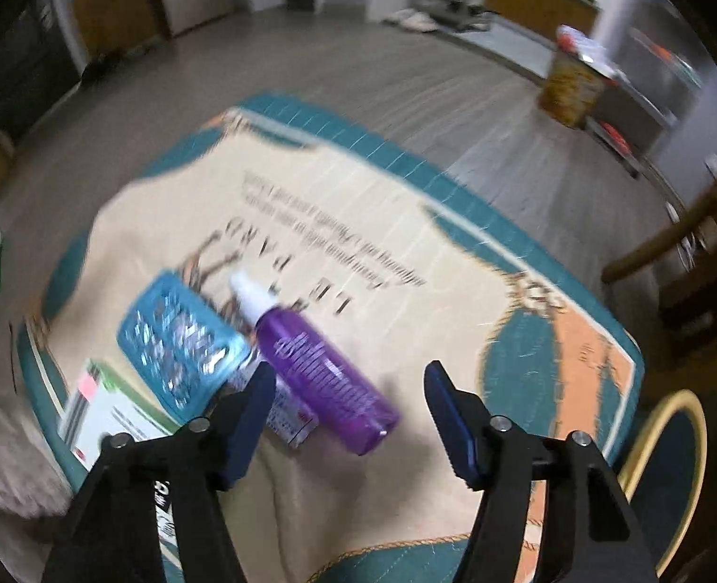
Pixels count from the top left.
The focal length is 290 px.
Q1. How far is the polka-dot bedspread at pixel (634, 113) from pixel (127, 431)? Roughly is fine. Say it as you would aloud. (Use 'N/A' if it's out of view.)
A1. N/A

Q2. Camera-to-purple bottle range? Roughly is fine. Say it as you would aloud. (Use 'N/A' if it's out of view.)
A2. Fourteen centimetres

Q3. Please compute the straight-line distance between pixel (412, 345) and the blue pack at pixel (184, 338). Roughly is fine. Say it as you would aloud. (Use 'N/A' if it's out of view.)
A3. Fourteen centimetres

